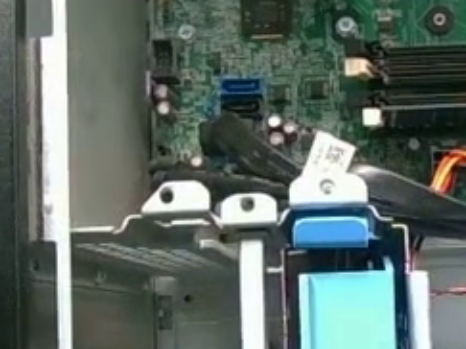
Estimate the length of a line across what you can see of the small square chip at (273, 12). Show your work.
Actual size ≈ 2.2 cm
Opposite edges: (240, 12), (292, 12)
Size in pixels = 292 - 240 = 52 px
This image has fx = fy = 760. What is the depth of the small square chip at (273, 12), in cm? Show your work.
Depth = focal length * actual size / size in pixels = 760 * 2.2 / 52 = 32.2 cm
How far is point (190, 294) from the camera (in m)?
0.325
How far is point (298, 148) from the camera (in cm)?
31.2
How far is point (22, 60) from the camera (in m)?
0.160
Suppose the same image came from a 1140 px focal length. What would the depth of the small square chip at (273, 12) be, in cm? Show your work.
Depth = focal length * actual size / size in pixels = 1140 * 2.2 / 52 = 48.2 cm
